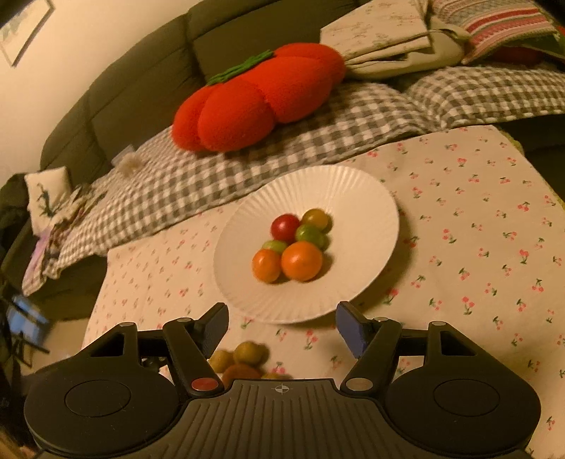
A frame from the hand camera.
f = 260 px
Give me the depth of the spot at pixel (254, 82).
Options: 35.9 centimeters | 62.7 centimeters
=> 35.9 centimeters
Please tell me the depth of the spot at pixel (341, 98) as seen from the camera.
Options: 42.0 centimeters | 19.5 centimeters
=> 42.0 centimeters
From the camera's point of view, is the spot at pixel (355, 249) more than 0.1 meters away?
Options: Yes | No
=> Yes
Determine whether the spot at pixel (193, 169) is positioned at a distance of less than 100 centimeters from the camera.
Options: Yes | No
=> Yes
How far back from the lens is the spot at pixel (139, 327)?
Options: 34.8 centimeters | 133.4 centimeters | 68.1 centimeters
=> 34.8 centimeters
